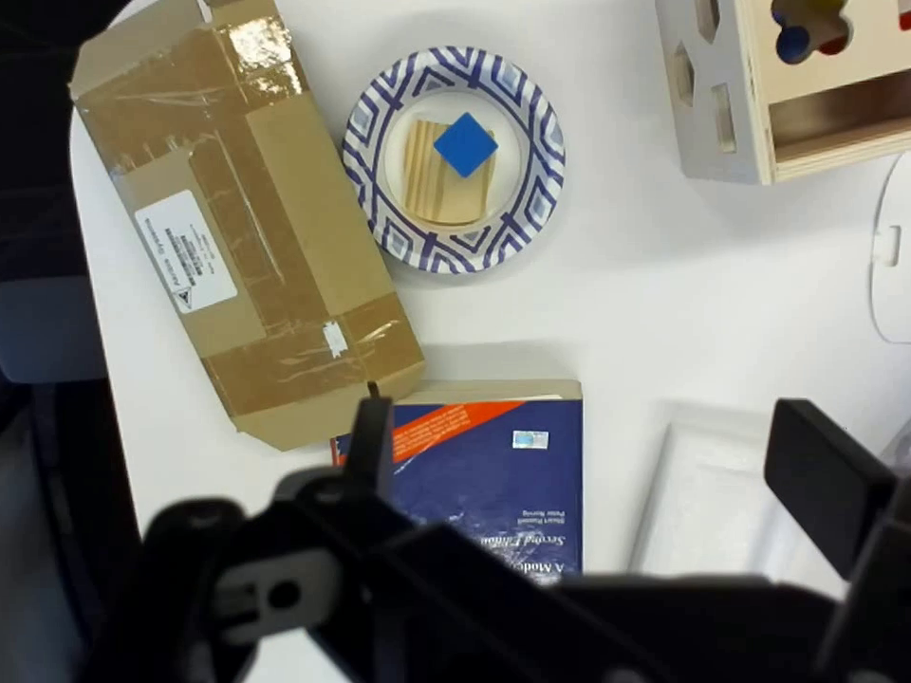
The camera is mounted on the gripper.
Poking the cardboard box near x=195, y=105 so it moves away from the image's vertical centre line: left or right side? right
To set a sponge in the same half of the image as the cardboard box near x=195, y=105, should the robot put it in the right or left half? left
